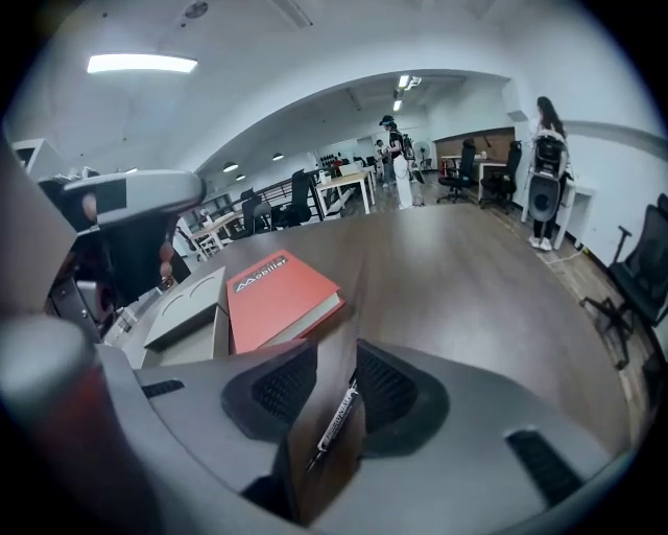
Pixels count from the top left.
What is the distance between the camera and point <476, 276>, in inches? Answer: 8.2 in.
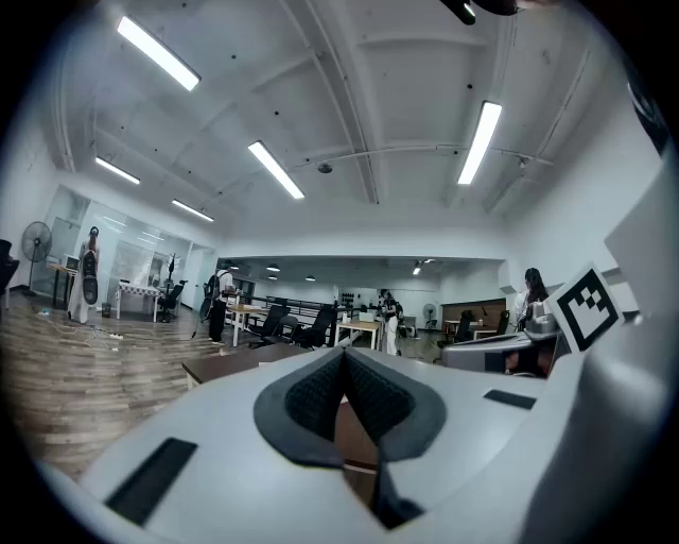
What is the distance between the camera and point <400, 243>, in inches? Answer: 116.6 in.
